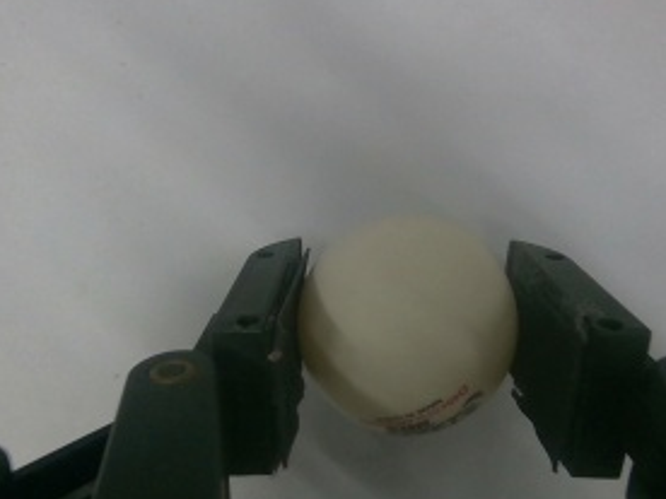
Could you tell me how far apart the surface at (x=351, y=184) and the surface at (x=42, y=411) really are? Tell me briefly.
Close to 3.2 in.
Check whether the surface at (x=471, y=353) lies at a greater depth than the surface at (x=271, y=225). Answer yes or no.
no
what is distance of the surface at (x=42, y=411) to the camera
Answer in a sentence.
The camera is 4.3 in from the surface at (x=42, y=411).
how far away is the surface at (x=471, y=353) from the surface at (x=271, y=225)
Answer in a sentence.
My estimate is 2.5 in.
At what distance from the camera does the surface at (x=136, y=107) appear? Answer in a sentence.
I'd say 4.8 in.
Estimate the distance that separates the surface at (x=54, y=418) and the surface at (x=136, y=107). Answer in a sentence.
That's roughly 2.7 in.
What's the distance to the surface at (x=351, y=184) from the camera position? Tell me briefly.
Around 4.9 in.
